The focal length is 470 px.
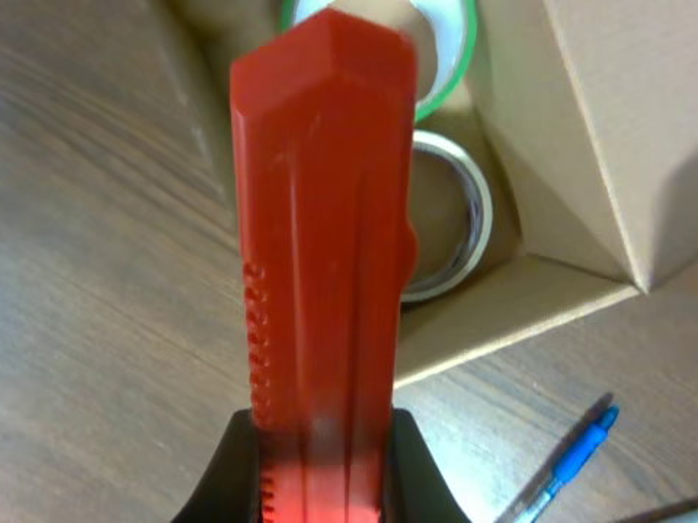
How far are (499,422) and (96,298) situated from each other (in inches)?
10.29

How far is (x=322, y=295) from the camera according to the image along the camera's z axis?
7.1 centimetres

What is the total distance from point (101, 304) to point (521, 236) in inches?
10.11

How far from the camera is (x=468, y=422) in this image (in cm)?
30.0

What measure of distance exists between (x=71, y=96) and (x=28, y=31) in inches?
1.69

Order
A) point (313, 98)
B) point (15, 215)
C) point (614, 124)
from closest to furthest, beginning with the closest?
point (313, 98)
point (614, 124)
point (15, 215)

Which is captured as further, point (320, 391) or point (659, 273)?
point (659, 273)

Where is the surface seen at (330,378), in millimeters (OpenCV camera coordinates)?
(-3, 19, 75)

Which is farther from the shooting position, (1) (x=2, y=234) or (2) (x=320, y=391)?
(1) (x=2, y=234)

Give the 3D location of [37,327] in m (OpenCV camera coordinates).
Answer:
(-0.194, 0.041, 0.282)

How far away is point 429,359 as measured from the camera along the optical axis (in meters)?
0.193

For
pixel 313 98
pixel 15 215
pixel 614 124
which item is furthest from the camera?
pixel 15 215

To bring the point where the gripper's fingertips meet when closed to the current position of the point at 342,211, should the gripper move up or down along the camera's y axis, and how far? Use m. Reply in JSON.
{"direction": "up", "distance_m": 0.042}

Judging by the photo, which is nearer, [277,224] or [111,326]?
[277,224]

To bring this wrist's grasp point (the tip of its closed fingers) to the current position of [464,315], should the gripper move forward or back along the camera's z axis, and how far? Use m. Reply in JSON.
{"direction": "forward", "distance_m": 0.132}

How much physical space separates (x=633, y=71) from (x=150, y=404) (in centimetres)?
30.8

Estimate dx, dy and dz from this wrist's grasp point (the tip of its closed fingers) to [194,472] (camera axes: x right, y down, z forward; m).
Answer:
(-0.095, 0.102, 0.204)

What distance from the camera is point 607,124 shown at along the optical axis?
0.188 m

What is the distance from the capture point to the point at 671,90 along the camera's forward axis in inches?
7.95

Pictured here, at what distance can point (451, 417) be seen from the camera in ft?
0.981

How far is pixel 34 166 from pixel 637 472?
1.375 feet

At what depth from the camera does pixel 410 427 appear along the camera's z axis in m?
0.084

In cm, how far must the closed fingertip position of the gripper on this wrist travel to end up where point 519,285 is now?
16.9

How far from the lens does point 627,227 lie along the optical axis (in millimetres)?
190

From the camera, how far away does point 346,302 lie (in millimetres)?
71

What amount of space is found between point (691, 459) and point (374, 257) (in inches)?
13.55

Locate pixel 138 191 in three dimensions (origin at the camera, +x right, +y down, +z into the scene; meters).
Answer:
(-0.125, -0.042, 0.272)
